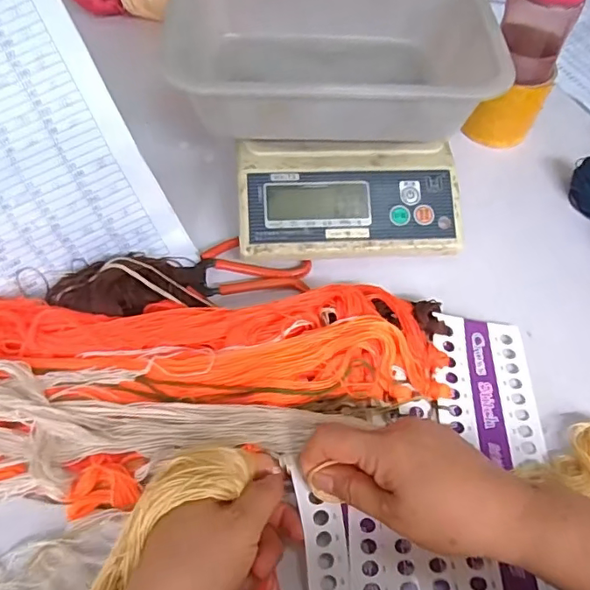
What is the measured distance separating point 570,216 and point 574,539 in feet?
1.213

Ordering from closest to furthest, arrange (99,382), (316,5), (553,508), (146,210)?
(553,508), (99,382), (146,210), (316,5)

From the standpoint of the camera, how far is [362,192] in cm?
48.7

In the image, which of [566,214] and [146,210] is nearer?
[146,210]

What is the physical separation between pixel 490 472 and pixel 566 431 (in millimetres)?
139

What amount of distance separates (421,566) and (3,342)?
34.8 cm

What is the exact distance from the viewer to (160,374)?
1.363ft

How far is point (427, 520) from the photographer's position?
0.300 m

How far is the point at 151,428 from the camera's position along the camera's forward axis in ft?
1.265

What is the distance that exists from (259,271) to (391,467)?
232 mm

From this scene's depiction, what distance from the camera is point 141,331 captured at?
422 mm

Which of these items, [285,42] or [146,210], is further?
[285,42]

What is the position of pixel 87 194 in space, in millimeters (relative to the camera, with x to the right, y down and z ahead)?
(-169, -81, 442)

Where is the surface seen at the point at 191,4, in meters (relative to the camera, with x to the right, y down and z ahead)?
(-0.094, -0.263, 0.496)

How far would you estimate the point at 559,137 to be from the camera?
2.025 ft

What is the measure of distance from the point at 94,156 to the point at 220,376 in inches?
8.00

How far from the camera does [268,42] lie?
0.542m

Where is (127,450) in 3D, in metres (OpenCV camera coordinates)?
(-0.120, 0.112, 0.381)

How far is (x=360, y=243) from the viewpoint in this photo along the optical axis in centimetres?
47.7

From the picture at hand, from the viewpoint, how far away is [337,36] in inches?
21.49

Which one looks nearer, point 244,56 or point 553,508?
point 553,508

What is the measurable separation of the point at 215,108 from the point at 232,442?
260mm

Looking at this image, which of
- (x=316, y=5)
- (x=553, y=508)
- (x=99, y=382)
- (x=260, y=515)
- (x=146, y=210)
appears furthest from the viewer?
(x=316, y=5)
